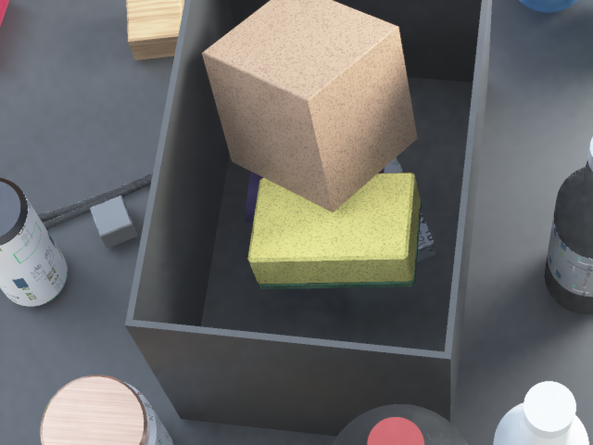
Question: What depth does the camera see the block at 113,222 at? Round it. Spell it out.
Answer: one hundred twenty-one centimetres

Question: how much behind the sponge at 338,237 is the point at 81,240
Round it. Spell it out.
Answer: eighteen centimetres

Question: Please report the distance between the lens and the box at 312,96. Round it. Spell it out.
Answer: one hundred centimetres

Question: Does the point at 121,107 or the point at 570,256 sit farther from the camera?
Answer: the point at 121,107

Question: Which is at a greater distance from the camera, the point at 426,106 or the point at 364,408?
Answer: the point at 426,106

Question: What's the depth to the point at 417,110? Round it. Spell it out.
Answer: one hundred twenty-five centimetres

Question: What's the camera's distance to the point at 241,324? Round it. Spell it out.
Answer: one hundred twenty centimetres

